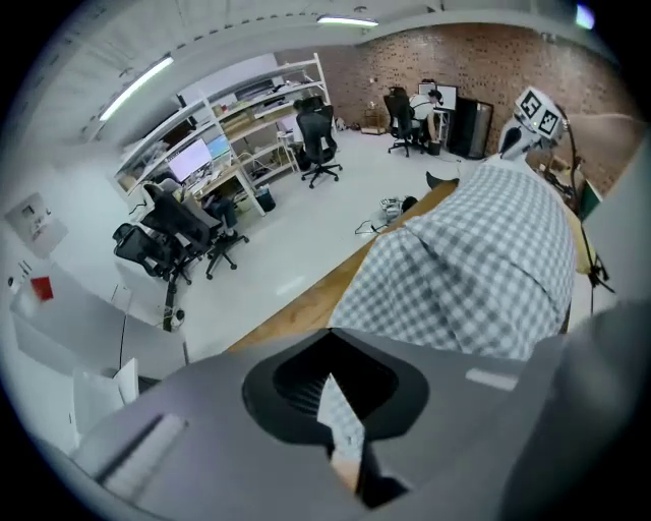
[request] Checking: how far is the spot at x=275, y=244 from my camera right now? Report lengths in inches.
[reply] Around 59.1 inches
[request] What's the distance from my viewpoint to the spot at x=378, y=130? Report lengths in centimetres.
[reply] Around 270.5 centimetres
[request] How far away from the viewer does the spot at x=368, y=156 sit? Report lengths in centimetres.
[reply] Around 219.4 centimetres
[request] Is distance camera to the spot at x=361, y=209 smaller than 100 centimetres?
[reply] No
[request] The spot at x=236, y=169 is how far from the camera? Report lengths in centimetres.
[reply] Around 142.2 centimetres
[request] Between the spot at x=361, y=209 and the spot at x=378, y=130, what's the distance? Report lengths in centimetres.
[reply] Around 260.7 centimetres
